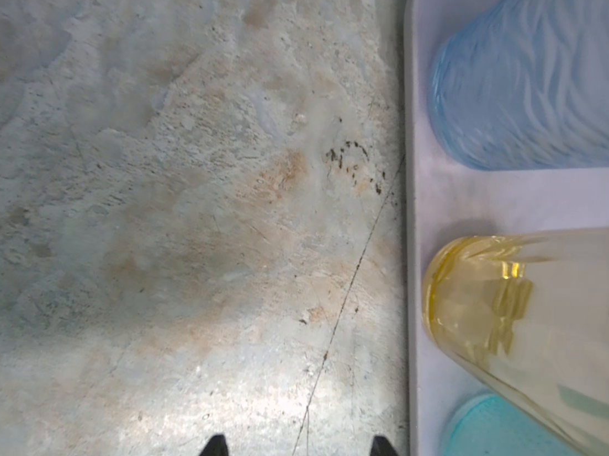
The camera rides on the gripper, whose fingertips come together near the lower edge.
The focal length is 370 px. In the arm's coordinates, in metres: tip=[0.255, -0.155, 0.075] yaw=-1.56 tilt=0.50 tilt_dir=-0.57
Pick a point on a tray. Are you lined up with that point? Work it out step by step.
Tray: pixel (461, 202)
Spot straight below the gripper: (247, 356)
Error right in the image ≈ 0.109 m
Error up in the image ≈ 0.063 m
Image right, in the arm's axes = (cos(yaw), sin(yaw)) = (cos(-1.56), sin(-1.56)) = (0.011, -1.000)
Image up, in the arm's axes = (-sin(yaw), cos(yaw)) = (1.000, 0.011)
Move = error right × image right + error up × image up = 0.109 × (0.011, -1.000) + 0.063 × (1.000, 0.011) = (0.064, -0.108) m
Target = tip + move = (0.255, -0.155) + (0.064, -0.108) = (0.319, -0.263) m
Distance to move = √(0.064² + (-0.108)²) = 0.126 m
Lined up (within 0.02 m)? 0.126 ≥ 0.02, so no
